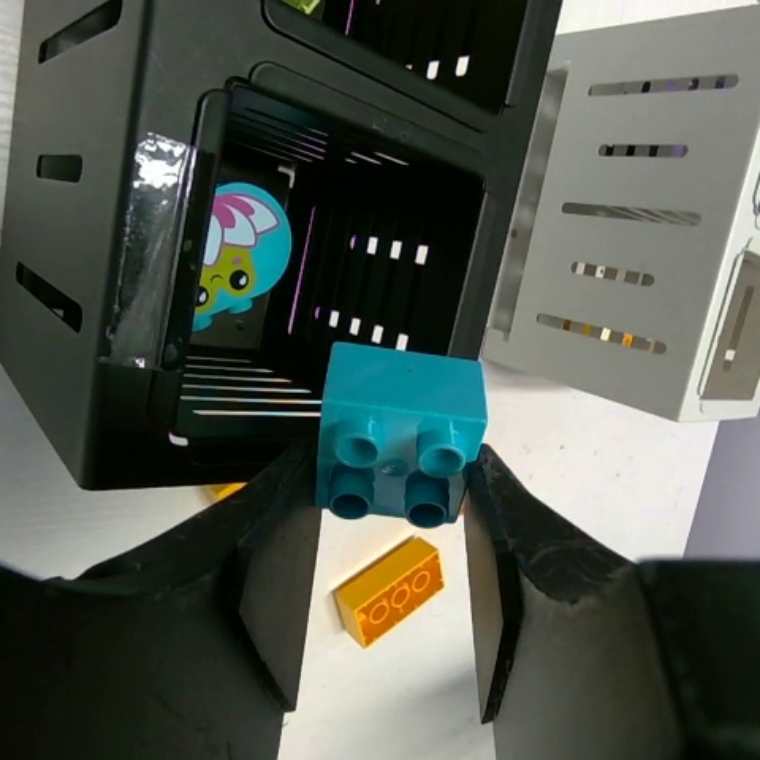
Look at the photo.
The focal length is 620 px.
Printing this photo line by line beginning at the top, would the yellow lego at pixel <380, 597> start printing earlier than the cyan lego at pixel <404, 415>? no
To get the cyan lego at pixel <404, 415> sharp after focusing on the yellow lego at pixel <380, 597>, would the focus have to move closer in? yes
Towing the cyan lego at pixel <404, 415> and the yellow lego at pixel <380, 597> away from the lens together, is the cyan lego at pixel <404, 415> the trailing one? yes
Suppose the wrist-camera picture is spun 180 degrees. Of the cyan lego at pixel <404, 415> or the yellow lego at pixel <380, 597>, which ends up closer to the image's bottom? the cyan lego
